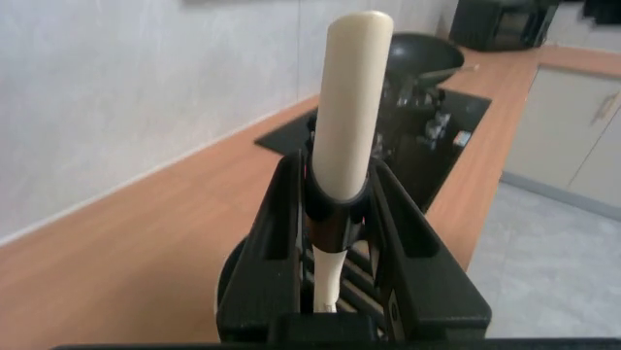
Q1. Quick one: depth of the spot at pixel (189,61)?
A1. ~61.3 cm

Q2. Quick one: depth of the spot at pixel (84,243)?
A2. ~45.6 cm

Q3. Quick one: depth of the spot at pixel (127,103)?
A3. ~54.1 cm

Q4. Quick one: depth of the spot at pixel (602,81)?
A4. ~128.9 cm

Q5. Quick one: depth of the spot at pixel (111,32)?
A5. ~47.6 cm

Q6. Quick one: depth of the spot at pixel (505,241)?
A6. ~145.2 cm

